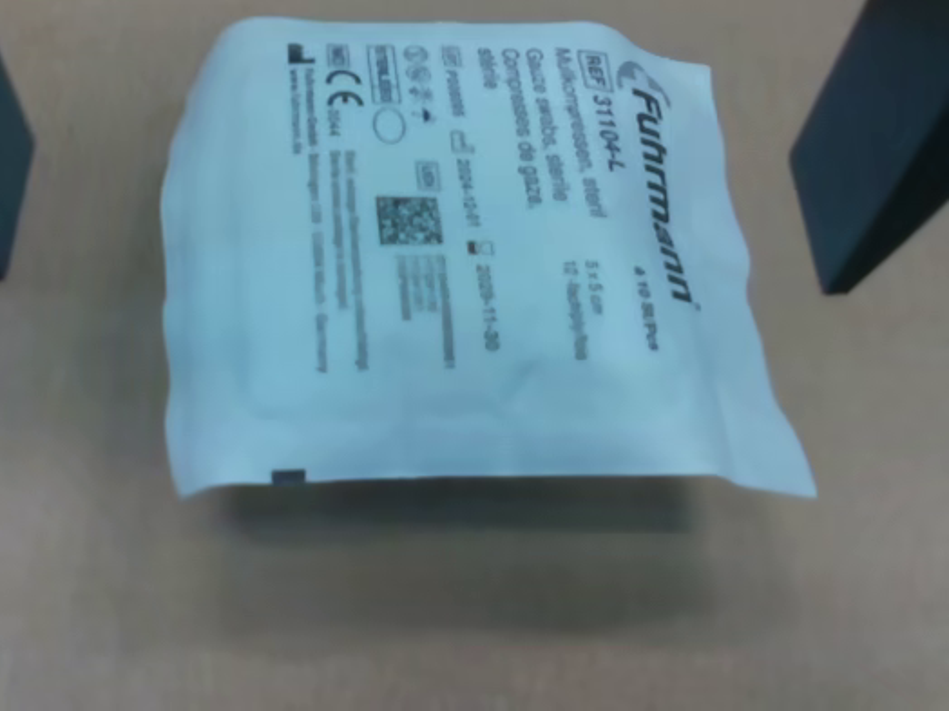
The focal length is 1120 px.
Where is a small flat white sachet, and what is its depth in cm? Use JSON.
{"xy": [469, 268], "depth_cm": 14.2}
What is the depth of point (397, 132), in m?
0.152
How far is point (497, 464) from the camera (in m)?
0.135
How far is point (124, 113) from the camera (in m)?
0.183
